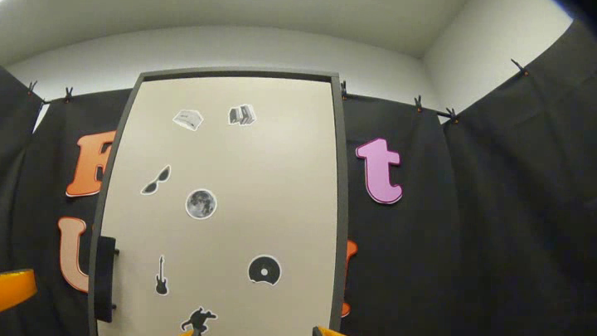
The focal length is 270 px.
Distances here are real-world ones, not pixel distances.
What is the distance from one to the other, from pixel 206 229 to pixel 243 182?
100mm

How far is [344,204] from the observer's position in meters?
0.404

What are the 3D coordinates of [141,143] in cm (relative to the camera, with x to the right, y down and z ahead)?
(-27.4, -5.9, 41.1)

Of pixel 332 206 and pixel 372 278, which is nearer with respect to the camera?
pixel 332 206

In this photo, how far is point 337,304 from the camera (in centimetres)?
32.9

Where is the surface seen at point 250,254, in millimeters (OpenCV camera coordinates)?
(-66, 138, 352)

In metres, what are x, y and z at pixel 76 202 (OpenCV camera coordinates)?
(-0.812, 0.111, 0.721)

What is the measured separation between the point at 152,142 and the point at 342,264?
0.391m

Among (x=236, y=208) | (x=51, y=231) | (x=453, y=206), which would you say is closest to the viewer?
(x=236, y=208)

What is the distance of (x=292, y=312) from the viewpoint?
1.045ft

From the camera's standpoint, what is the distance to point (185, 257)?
0.336 m

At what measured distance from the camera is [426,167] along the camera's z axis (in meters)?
1.143

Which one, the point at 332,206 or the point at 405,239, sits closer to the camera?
the point at 332,206

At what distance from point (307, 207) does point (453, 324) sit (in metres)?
1.038

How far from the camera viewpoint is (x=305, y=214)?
0.389m

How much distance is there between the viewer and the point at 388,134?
1201 millimetres

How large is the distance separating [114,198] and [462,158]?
1446 mm

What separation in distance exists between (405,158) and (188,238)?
41.04 inches

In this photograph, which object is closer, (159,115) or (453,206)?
(159,115)

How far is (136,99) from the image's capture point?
459mm

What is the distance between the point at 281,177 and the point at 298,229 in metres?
0.096

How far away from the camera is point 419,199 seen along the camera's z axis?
3.466 ft

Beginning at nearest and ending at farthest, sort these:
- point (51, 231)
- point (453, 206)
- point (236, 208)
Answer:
point (236, 208) < point (51, 231) < point (453, 206)
